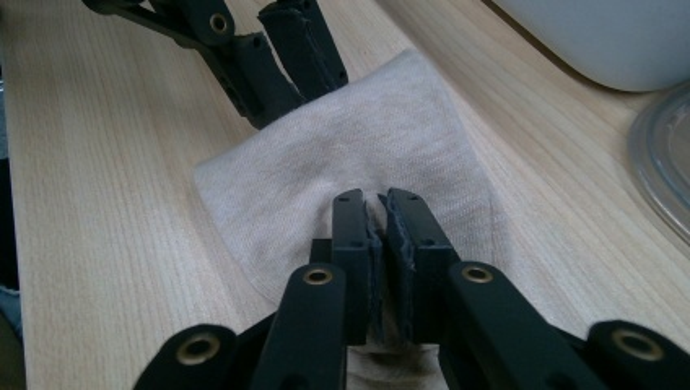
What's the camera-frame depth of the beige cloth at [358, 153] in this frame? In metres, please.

0.092 m.

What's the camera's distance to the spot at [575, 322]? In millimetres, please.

107 mm.

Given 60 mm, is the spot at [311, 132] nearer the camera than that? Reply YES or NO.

NO.

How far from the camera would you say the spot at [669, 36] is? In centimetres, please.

11.6 cm.

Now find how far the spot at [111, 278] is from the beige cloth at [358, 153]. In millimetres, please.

95 mm.

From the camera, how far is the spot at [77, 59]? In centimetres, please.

16.7 cm.

